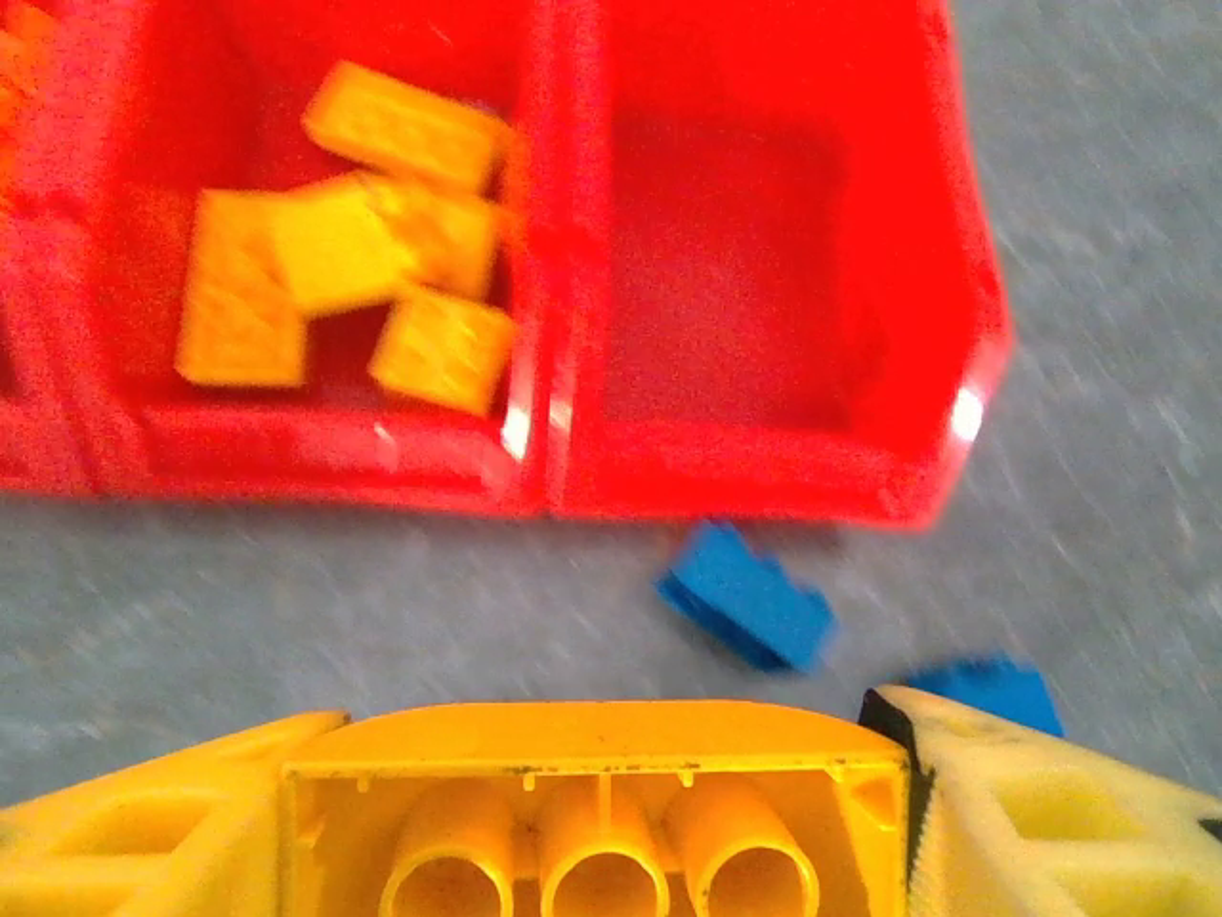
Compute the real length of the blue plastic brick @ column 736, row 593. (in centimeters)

That's around 4.8 centimeters.

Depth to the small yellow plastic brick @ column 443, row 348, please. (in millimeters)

The camera is 215 millimeters from the small yellow plastic brick @ column 443, row 348.

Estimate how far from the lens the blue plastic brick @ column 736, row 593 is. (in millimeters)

I'd estimate 217 millimeters.

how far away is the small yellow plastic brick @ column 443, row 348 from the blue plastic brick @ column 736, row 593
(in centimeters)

~10.9 centimeters

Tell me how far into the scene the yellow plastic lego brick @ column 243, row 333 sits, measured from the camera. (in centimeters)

Estimated at 22.7 centimeters.

